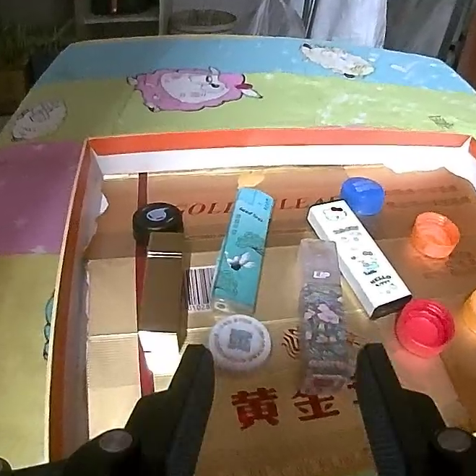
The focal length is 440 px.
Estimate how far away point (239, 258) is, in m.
0.228
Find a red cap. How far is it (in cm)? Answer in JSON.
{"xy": [423, 328], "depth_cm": 22.4}
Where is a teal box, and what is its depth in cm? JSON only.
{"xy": [243, 249], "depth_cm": 23.3}
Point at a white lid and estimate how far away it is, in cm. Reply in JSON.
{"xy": [239, 341], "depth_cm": 19.7}
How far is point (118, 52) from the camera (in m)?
0.477
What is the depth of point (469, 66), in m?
1.029
